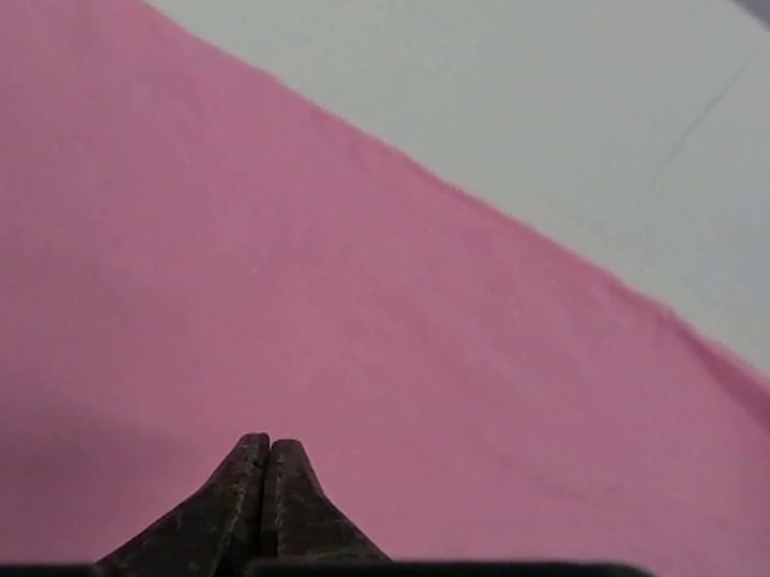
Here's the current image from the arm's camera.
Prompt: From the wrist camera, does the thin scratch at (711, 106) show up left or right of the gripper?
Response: right

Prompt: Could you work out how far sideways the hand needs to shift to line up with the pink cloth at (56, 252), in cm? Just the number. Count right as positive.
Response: -6.9

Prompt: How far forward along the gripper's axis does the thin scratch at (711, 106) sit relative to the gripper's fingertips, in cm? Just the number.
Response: 22.1

